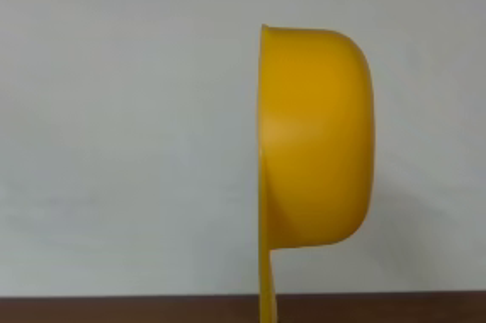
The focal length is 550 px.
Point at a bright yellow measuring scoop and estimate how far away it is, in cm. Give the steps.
Pixel: (315, 99)
Edge pixels: (259, 200), (367, 200)
Apparent size = 367 - 259 = 108 px
Real size ≈ 2.2 cm
Distance from the camera = focal length * real size / apparent size = 550 * 2.2 / 108 = 11.2 cm
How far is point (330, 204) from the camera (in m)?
0.111
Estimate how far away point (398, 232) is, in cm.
54.6
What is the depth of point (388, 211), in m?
0.528
